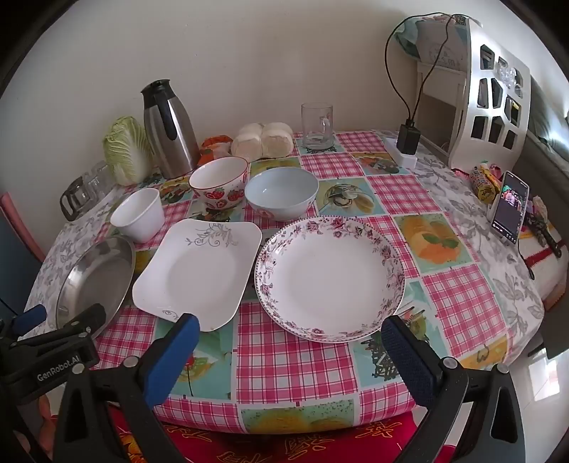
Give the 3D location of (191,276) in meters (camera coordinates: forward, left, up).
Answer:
(0.288, 0.138, -0.036)

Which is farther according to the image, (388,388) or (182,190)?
(182,190)

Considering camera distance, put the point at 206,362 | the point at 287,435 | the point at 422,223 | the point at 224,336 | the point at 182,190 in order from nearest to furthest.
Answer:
1. the point at 287,435
2. the point at 206,362
3. the point at 224,336
4. the point at 422,223
5. the point at 182,190

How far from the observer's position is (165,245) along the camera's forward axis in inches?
12.16

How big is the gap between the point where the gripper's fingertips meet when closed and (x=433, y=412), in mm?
99

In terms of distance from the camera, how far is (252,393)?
18.6cm

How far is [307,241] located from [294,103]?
1.700 feet

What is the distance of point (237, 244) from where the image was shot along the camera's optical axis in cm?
30.7

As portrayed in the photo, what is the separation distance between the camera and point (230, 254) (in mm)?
307

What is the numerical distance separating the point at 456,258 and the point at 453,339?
0.14m

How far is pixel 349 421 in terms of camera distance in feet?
0.54

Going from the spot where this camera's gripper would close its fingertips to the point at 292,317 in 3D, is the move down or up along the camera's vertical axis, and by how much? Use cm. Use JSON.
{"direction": "down", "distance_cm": 3.7}

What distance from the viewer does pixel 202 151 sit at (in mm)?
518

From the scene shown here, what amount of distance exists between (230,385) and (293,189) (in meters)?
0.30

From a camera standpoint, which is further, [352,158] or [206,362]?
[352,158]

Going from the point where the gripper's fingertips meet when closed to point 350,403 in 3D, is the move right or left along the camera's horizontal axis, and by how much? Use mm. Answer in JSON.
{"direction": "right", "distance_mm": 61}

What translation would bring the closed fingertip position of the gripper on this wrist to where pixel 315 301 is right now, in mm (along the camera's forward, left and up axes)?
(123, -31, -23)

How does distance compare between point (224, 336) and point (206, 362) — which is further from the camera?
point (224, 336)

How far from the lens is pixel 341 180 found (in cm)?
41.4

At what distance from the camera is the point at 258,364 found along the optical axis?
0.21 meters

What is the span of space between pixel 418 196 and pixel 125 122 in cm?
74.0

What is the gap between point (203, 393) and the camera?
0.18 m

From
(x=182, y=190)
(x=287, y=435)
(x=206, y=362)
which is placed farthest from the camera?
(x=182, y=190)

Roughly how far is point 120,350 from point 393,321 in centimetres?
32.7

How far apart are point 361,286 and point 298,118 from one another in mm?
586

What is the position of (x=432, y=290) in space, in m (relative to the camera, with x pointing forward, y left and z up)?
(0.243, -0.192, -0.053)

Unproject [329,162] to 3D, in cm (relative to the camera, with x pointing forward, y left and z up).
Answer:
(46.0, -9.3, 19.8)
